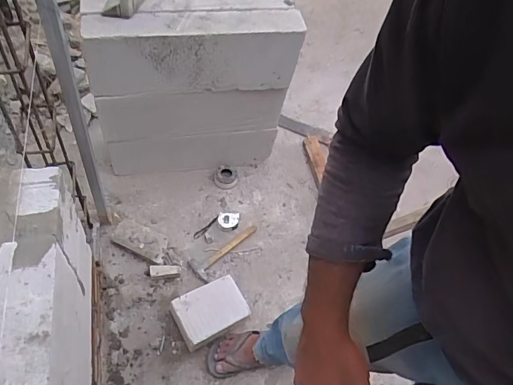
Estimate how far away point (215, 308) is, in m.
1.15
